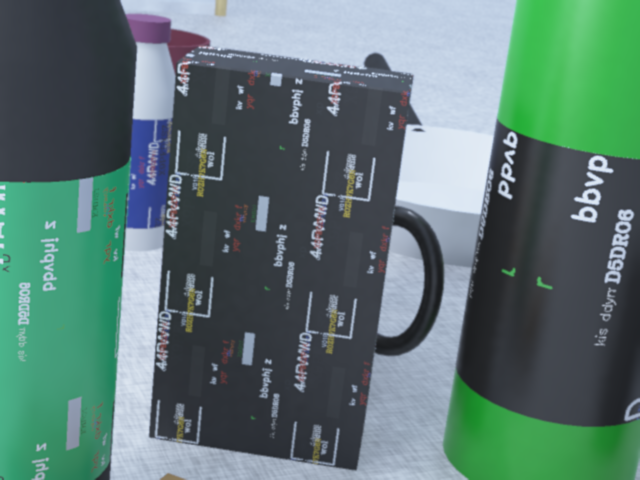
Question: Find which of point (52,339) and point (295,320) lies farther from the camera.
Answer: point (295,320)

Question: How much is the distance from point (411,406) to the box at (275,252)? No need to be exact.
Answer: about 136mm

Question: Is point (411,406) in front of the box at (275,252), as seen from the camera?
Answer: no

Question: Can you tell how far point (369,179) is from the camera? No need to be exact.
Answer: about 461mm

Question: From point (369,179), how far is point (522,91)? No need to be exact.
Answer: about 70mm

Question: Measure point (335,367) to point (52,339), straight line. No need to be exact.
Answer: about 156mm

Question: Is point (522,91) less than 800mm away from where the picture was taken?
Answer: yes

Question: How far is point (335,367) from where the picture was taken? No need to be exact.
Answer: about 488mm

